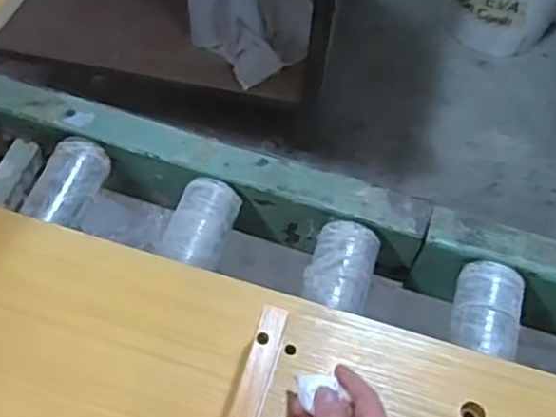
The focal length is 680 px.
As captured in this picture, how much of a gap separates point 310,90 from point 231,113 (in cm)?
24.4

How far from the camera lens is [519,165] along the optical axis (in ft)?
5.408

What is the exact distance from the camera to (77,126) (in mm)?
734

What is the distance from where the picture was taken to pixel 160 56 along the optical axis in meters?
1.513

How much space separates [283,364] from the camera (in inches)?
22.39

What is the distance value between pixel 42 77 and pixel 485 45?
3.693 feet

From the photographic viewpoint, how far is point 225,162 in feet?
2.340

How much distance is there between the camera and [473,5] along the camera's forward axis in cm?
173.7

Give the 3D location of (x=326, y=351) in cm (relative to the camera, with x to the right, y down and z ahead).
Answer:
(4.0, 12.1, 57.8)

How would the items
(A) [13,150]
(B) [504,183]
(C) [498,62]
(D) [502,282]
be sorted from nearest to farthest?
1. (D) [502,282]
2. (A) [13,150]
3. (B) [504,183]
4. (C) [498,62]

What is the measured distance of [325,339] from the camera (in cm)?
58.3

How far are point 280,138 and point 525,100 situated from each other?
0.632m

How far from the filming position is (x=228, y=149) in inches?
28.44

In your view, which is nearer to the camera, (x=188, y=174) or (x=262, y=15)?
(x=188, y=174)

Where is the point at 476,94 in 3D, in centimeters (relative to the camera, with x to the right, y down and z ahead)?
(50.0, -29.0, 178.4)

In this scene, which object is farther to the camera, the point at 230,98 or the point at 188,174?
the point at 230,98

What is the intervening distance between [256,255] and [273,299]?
92 mm

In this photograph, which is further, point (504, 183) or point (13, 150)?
point (504, 183)

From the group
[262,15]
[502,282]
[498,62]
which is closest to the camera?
[502,282]

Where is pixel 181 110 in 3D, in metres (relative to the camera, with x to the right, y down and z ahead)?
(-0.237, -0.237, 1.635)

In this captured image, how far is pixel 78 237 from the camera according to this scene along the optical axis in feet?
2.012

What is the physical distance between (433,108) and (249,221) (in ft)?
3.742

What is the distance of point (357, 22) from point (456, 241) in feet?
4.127
